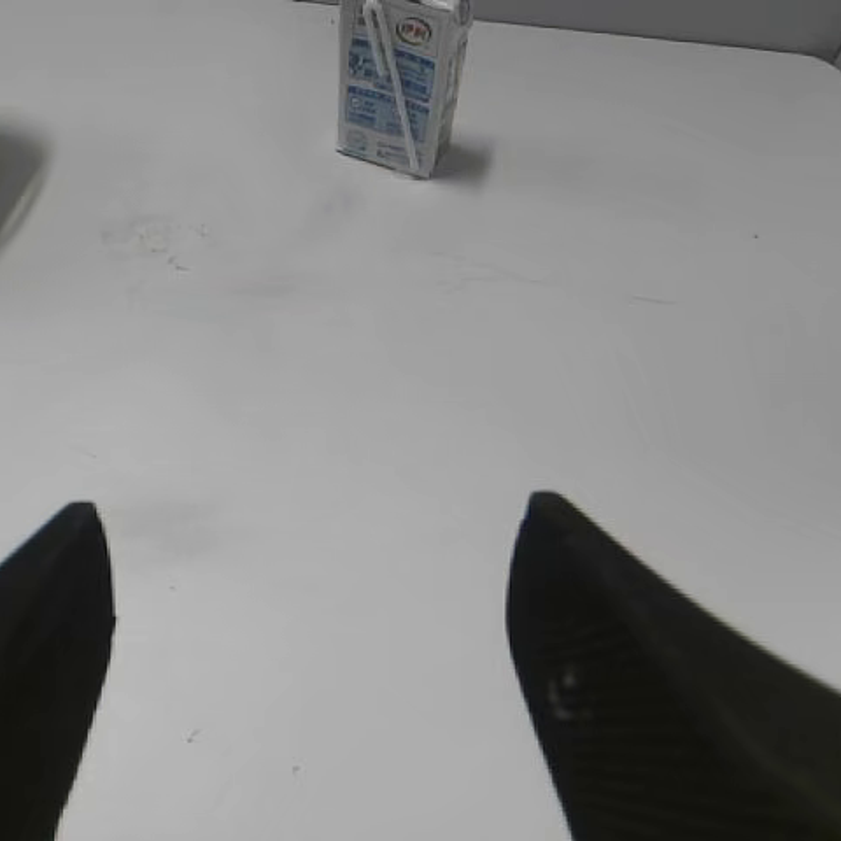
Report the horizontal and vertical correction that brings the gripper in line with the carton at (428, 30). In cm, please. The move is 6.9 cm to the right and 5.6 cm up.
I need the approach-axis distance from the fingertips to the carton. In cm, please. That'd be 40.8 cm.
